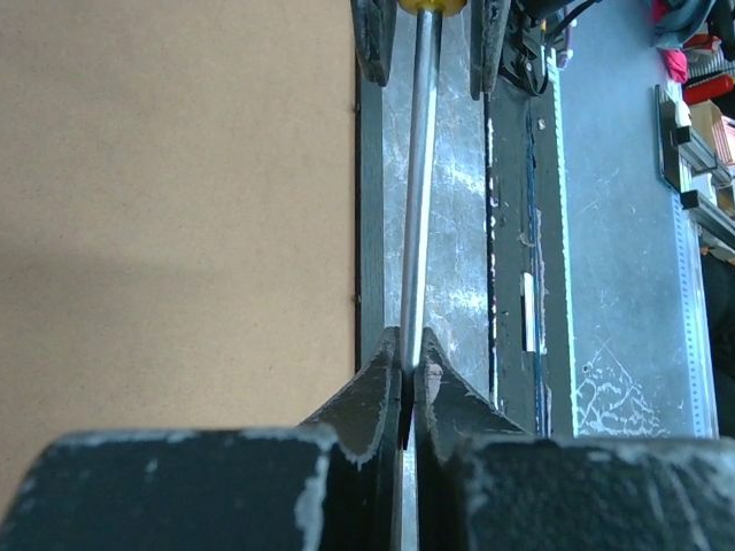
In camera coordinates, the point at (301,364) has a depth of 10.1 in.
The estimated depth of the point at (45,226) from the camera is 7.7 in.
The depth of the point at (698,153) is 31.3 in.
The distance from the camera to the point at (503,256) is 16.3 in.
